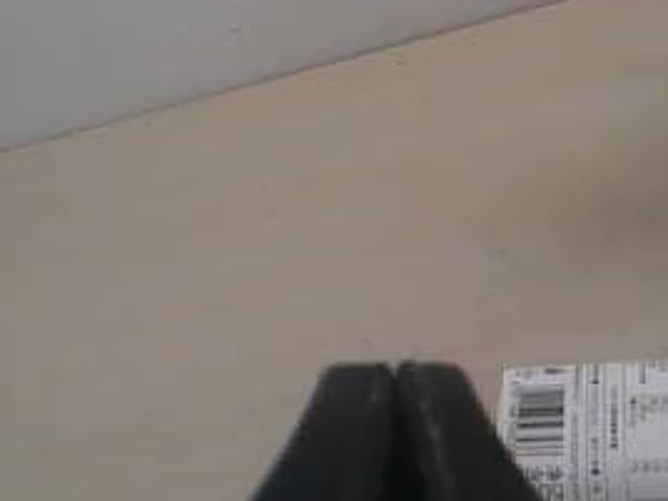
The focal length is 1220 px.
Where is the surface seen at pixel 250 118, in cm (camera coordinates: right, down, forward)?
(-4.5, -7.1, 65.3)

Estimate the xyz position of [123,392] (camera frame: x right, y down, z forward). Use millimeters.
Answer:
(-80, 54, 484)

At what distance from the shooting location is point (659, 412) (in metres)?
0.311

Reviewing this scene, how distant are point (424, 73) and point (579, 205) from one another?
167 mm

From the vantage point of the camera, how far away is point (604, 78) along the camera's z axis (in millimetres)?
590

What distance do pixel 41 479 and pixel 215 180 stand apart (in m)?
0.195

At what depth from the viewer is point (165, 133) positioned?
0.664 m

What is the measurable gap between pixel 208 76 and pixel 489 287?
0.269 meters

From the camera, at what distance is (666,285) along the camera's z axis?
45.0cm

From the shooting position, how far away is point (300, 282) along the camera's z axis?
20.24 inches

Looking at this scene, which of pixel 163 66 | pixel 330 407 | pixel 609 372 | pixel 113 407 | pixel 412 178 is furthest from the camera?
pixel 163 66

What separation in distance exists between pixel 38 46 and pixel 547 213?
306 mm

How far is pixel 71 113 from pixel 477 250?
28.9 centimetres

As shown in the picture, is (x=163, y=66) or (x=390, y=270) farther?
(x=163, y=66)

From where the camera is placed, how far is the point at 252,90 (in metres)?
0.682

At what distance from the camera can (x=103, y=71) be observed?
67.4 centimetres

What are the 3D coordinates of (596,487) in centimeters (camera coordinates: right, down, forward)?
(6.4, 5.7, 30.1)

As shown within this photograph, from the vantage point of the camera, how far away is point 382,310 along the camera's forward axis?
19.02 inches

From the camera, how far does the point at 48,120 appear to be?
2.261ft

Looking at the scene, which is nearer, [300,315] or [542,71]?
[300,315]

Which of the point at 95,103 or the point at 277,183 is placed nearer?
the point at 277,183

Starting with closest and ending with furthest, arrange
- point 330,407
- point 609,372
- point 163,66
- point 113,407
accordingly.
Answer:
1. point 330,407
2. point 609,372
3. point 113,407
4. point 163,66

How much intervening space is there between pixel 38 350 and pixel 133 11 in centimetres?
21.4
